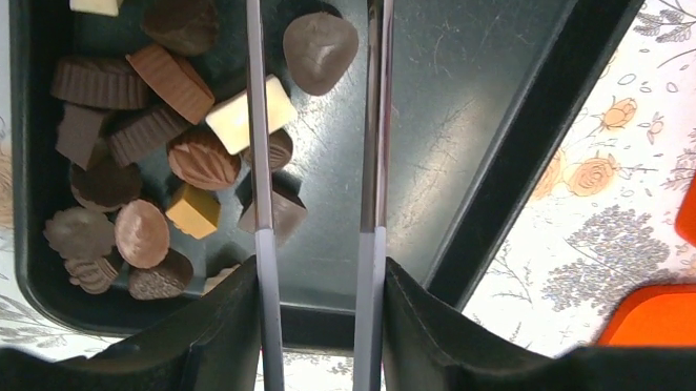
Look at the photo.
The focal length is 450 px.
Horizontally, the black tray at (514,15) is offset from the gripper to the right.
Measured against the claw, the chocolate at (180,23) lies left.
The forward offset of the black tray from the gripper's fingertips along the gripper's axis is 4.8in.
